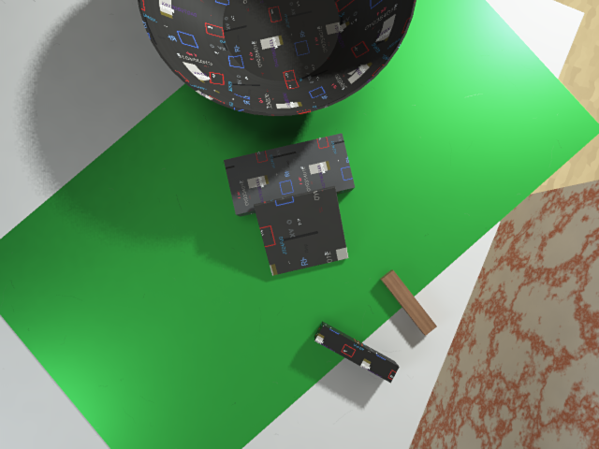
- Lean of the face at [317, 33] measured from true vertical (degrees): 90°
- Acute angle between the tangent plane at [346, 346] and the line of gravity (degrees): 90°
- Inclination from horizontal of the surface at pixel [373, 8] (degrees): 49°
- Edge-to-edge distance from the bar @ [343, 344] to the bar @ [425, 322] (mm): 39 millimeters
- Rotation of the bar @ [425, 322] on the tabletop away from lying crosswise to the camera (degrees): 52°
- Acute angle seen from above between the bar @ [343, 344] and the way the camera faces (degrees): 60°
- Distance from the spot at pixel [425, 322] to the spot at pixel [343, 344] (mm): 84 millimeters
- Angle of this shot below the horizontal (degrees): 87°
